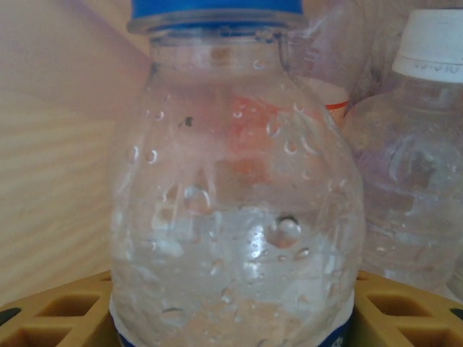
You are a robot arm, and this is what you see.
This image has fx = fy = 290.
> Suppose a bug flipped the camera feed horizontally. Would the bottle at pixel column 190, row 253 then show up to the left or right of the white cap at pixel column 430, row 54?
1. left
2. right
2. right
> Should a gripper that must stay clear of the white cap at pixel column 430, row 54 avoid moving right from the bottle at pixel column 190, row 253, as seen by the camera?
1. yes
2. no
1. yes
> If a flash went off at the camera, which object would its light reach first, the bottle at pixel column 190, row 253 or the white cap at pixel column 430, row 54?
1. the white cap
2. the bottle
2. the bottle
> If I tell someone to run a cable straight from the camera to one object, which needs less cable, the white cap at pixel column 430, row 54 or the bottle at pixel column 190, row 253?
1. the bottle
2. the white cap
1. the bottle
